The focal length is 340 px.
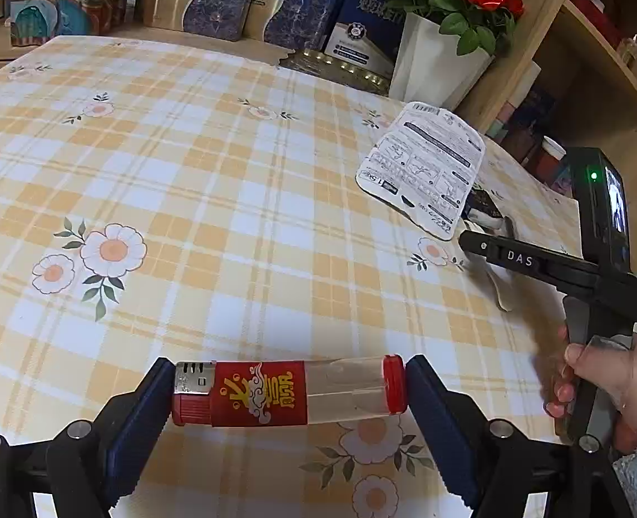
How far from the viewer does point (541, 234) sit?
0.430m

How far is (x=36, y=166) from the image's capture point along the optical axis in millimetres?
184

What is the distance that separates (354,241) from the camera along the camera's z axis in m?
0.250

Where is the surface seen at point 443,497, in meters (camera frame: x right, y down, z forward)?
(0.073, 0.130, 0.147)

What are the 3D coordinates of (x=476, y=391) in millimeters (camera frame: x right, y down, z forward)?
(109, 88, 203)

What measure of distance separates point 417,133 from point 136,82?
0.312m

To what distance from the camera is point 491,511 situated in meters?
0.048

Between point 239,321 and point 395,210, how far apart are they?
0.182 metres

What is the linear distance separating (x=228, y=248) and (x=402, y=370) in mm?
130

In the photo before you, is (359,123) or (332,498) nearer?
(332,498)

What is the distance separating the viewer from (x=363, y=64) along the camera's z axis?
2.347 ft

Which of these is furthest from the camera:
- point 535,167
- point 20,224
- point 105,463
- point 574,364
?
point 535,167

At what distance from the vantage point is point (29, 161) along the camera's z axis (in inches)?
7.23

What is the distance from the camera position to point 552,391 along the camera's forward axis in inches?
9.16

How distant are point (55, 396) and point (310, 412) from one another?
11.5cm

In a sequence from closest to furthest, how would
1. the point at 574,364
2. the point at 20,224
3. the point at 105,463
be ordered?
the point at 105,463, the point at 20,224, the point at 574,364

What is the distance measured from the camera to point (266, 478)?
0.421 ft

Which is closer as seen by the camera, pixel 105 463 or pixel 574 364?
pixel 105 463

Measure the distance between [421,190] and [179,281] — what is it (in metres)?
0.242

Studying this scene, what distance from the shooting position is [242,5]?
523mm

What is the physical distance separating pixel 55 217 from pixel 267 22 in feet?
2.116

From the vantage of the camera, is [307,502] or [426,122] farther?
[426,122]

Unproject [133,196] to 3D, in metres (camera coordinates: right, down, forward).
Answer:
(-0.122, -0.042, 0.201)
